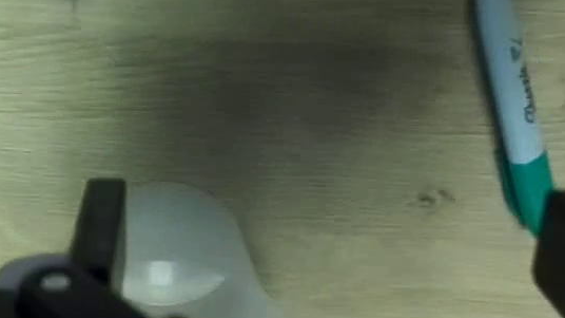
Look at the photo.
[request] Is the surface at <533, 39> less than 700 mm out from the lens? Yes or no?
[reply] yes
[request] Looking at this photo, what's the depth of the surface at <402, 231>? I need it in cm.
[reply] 41.3 cm
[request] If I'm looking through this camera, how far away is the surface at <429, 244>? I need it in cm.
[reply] 42.0 cm
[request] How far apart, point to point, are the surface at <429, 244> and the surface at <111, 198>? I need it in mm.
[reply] 296 mm
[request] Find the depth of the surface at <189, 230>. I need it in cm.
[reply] 38.7 cm
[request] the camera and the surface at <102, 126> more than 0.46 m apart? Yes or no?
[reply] no
